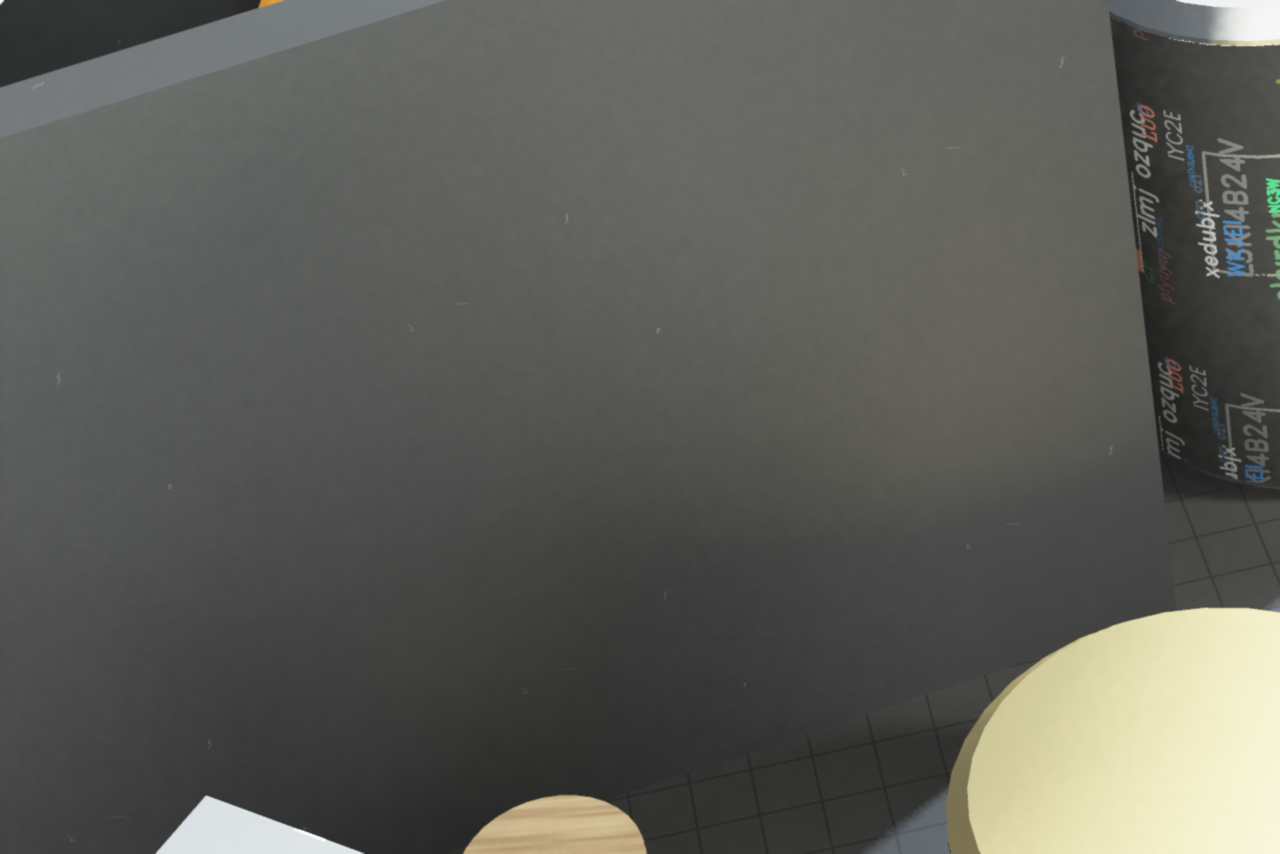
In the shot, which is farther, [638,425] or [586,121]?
[638,425]

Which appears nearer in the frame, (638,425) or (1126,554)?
(638,425)

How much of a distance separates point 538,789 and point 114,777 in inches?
3.03

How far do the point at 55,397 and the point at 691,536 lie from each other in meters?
0.114

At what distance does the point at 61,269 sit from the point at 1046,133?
0.158m

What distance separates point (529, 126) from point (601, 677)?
0.379 ft

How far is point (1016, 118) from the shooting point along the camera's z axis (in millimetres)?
484

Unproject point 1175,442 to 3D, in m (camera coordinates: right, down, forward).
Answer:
(0.103, 0.003, 0.582)

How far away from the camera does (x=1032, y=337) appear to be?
0.512 m

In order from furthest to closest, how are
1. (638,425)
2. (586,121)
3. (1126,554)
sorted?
(1126,554) > (638,425) > (586,121)

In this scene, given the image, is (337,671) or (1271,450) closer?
(337,671)

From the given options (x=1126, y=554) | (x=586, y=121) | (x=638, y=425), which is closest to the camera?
(x=586, y=121)

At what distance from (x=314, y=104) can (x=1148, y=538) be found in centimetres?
18.4

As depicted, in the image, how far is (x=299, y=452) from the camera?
48.8cm

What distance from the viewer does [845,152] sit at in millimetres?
480

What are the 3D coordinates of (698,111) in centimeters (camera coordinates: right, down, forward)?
(0.9, -4.9, 46.8)

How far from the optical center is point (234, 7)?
2.496 feet

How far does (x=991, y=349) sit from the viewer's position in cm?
51.2

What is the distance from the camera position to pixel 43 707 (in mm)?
506

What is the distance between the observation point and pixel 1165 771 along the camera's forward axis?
485 mm

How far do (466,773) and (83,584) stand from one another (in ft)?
0.275

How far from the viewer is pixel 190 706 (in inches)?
20.24

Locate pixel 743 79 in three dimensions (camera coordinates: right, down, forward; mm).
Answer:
(16, -54, 467)
